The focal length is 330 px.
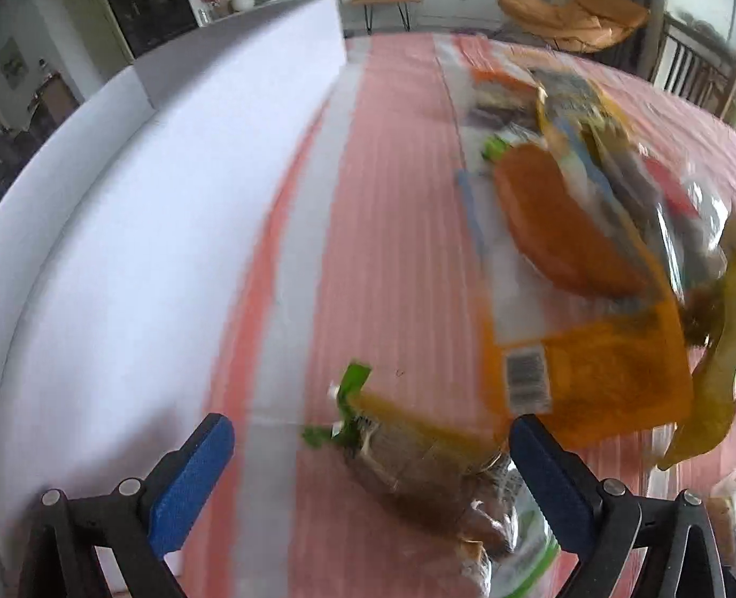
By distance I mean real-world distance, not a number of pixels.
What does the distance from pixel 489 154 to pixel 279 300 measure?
163 millimetres

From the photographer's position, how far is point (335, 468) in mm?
121

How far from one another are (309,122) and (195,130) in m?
0.149

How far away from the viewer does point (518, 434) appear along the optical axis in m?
0.092

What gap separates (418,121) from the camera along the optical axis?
231 mm

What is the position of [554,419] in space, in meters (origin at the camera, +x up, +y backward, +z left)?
(-0.045, -0.105, -0.071)

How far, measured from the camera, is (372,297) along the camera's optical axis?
0.521 feet

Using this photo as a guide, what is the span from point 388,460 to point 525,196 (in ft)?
0.450

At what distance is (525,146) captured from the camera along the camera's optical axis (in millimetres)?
162

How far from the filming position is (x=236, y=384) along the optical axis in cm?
14.4

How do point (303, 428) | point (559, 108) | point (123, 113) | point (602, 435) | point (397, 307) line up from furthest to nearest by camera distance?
point (123, 113) → point (559, 108) → point (397, 307) → point (303, 428) → point (602, 435)

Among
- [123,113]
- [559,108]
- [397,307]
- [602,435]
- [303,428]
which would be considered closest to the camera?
[602,435]

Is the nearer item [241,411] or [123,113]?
[241,411]

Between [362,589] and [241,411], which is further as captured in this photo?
[241,411]

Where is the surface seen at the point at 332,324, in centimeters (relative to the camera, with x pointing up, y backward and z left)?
(-1.2, -15.4, 1.7)

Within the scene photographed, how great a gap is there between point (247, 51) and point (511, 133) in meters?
0.178

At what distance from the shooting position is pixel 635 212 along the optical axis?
10.8 centimetres

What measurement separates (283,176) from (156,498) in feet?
0.647

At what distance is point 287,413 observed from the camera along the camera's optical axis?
0.136 metres

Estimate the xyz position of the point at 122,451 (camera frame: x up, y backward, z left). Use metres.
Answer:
(-0.049, -0.078, 0.082)

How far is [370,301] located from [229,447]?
3.62 inches

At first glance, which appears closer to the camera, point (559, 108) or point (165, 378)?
point (165, 378)

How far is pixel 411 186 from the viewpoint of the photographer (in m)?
0.194
